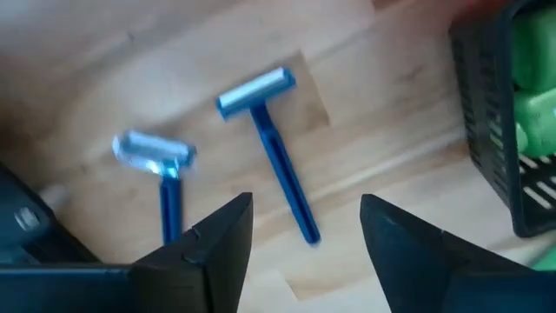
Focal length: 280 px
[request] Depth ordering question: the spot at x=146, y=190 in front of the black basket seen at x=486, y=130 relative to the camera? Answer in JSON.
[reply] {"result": false}
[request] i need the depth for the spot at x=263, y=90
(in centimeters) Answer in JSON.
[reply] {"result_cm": 15.3}
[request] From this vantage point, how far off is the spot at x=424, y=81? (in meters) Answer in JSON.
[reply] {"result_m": 0.161}
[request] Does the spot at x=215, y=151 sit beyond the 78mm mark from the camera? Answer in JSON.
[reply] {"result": true}
